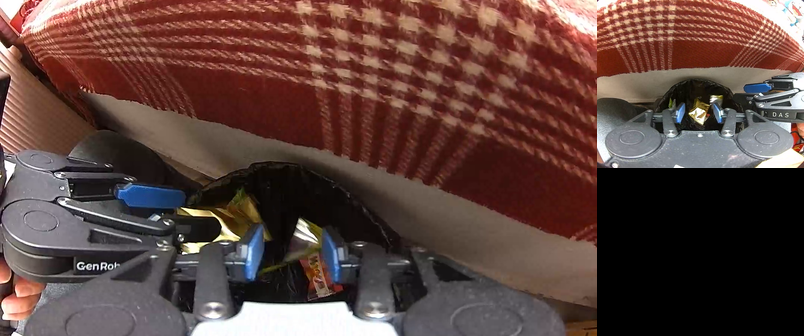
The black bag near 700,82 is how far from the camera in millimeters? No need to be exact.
325 millimetres

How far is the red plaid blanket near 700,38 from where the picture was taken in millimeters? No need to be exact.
122 millimetres

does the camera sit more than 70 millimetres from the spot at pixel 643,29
Yes

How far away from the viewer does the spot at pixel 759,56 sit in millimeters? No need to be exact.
185 millimetres

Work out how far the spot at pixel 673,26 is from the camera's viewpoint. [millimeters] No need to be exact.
96 millimetres

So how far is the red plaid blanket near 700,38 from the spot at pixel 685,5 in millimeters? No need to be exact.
53 millimetres

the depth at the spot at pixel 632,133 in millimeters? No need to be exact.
43 millimetres

